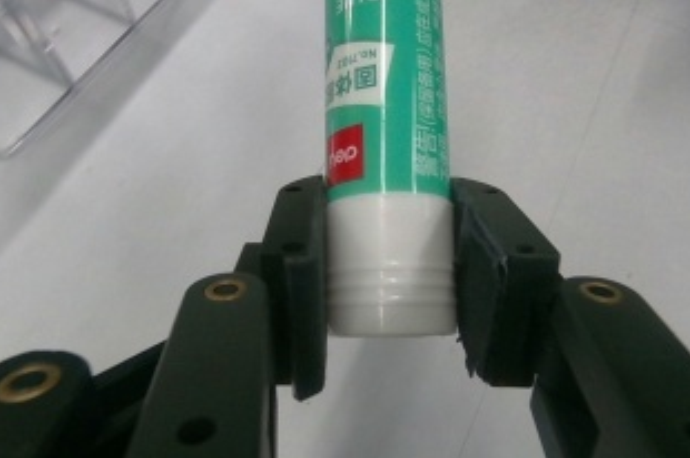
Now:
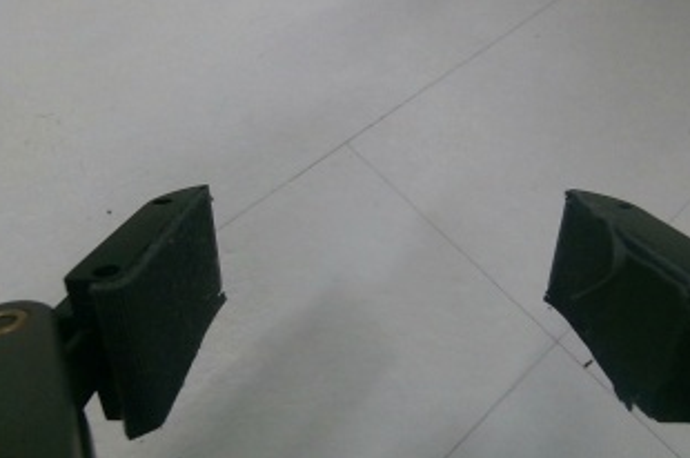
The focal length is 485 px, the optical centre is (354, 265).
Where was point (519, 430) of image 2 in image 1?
out of view
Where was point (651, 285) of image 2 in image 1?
on the gripper
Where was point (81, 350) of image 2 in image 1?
on the gripper
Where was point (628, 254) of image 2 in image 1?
on the gripper
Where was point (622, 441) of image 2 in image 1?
out of view
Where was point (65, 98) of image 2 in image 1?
out of view
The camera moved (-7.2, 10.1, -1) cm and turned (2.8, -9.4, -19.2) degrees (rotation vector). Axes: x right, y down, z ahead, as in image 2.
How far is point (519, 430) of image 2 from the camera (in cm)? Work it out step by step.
Match in image 1: out of view, so can't triangulate
Depth by eye ≈ 12.6 cm
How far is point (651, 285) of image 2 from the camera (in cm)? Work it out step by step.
Match in image 1: it moves with the camera, so can't triangulate
Depth by eye ≈ 7.7 cm
